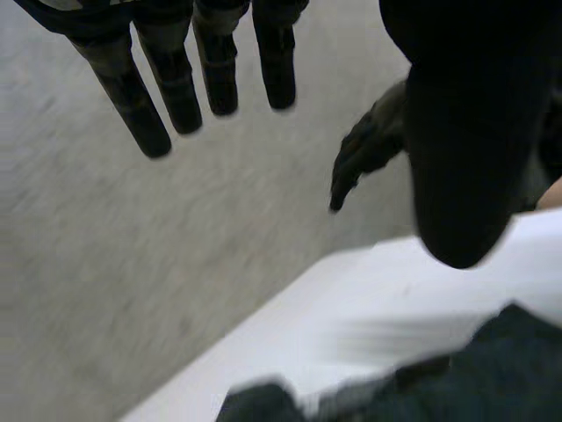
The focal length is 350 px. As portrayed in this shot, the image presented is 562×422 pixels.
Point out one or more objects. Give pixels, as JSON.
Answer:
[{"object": "garment", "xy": [457, 387]}]

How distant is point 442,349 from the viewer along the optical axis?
374 millimetres

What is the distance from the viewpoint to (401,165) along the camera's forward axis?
1.345 m

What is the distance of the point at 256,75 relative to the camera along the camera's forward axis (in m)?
0.946

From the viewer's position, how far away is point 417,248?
0.680 m

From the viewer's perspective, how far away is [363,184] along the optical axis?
3.847 ft

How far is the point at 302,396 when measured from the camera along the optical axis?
16.27 inches

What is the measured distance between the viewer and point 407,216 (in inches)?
51.90
